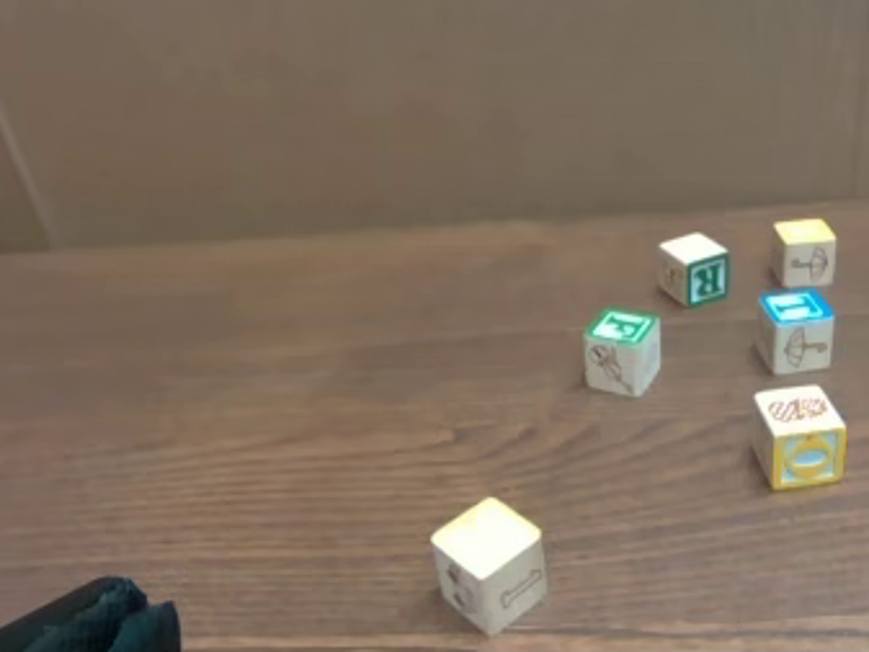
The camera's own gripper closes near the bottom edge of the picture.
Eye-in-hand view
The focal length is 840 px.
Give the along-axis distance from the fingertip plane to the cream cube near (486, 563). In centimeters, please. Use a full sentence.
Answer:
Ignoring sideways offset, the cream cube near (486, 563) is ahead of the fingertips along the approach axis by 15.5 centimeters.
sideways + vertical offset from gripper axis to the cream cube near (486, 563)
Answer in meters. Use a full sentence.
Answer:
The sideways and vertical offset from the gripper's axis to the cream cube near (486, 563) is 0.026 meters left and 0.127 meters down.
